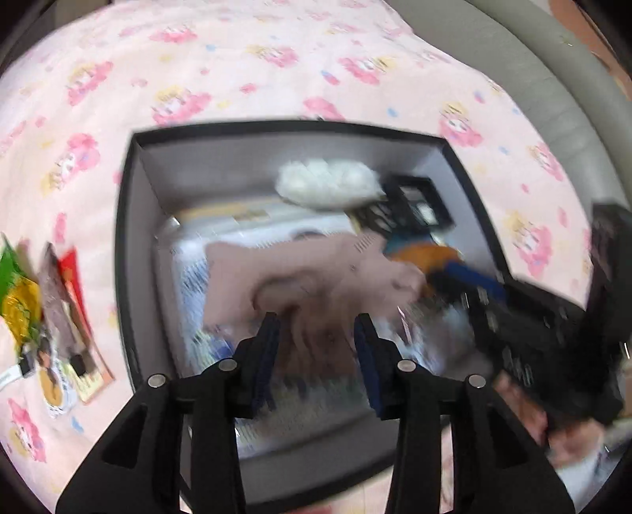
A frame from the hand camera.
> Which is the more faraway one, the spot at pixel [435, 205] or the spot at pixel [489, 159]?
spot at pixel [489, 159]
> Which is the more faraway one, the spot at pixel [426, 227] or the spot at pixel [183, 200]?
spot at pixel [426, 227]
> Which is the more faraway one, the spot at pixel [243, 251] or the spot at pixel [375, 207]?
spot at pixel [375, 207]
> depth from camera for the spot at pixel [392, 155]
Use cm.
23.9
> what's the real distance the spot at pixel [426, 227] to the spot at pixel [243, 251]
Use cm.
18.4
